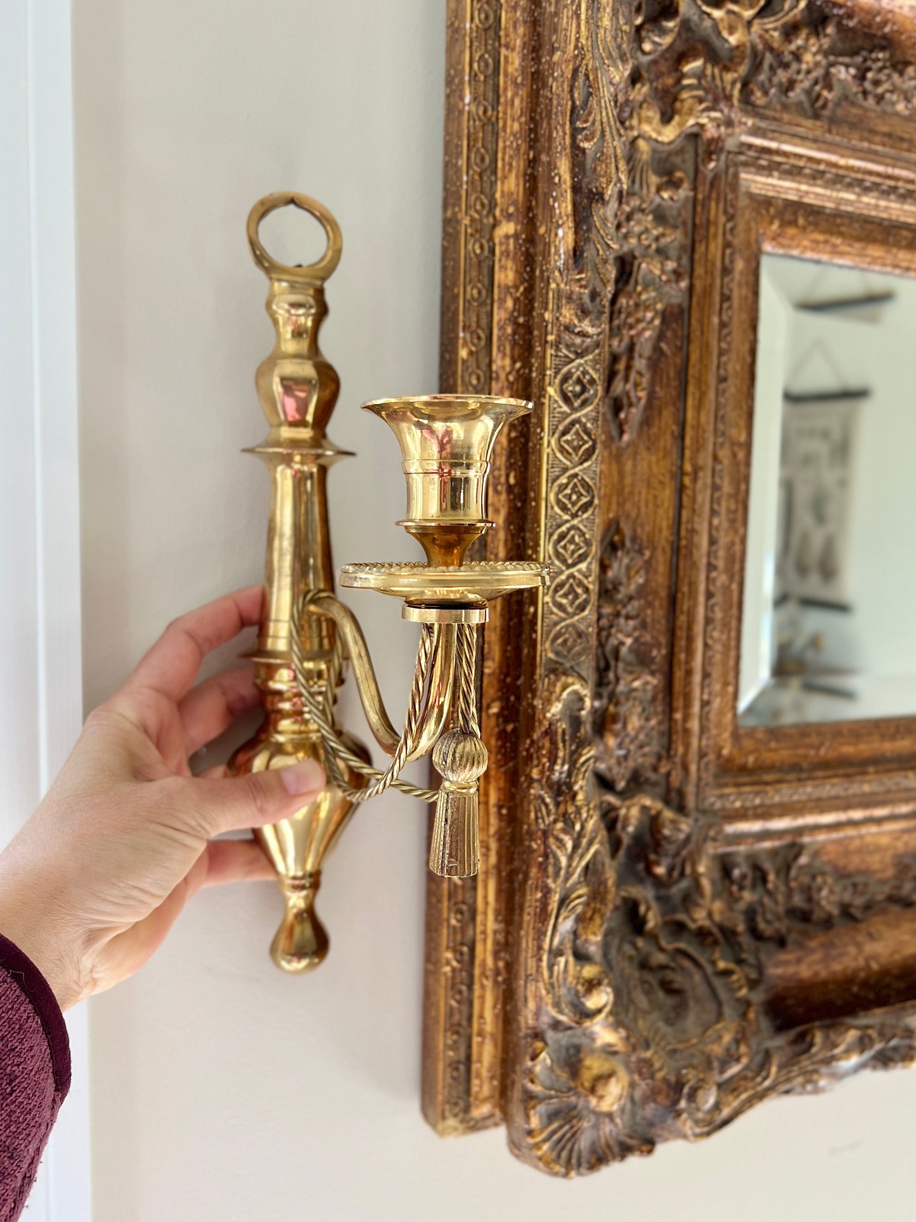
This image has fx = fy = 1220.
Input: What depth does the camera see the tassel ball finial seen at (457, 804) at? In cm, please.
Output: 39.2 cm
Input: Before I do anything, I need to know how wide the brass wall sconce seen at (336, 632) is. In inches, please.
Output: 4.1 in
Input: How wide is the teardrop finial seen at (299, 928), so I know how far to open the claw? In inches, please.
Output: 0.7 in
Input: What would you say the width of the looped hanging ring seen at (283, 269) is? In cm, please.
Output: 3.3 cm
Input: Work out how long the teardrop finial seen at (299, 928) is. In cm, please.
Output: 4.0 cm
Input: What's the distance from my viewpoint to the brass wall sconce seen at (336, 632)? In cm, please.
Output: 48.5 cm
